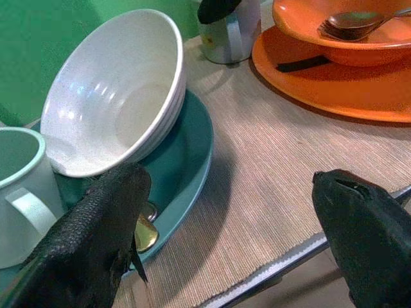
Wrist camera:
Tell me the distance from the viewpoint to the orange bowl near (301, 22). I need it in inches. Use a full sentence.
The orange bowl near (301, 22) is at a depth of 10.5 in.
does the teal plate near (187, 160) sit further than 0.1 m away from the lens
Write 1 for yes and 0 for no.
1
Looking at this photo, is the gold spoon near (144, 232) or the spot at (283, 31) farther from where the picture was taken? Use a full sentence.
Checking the gold spoon near (144, 232) against the spot at (283, 31), the farther from the camera turns out to be the spot at (283, 31).
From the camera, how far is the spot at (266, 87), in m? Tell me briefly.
The spot at (266, 87) sits 0.262 m from the camera.
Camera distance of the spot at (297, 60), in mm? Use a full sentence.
From the lens, the spot at (297, 60) is about 263 mm away.
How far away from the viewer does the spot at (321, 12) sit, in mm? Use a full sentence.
From the lens, the spot at (321, 12) is about 281 mm away.
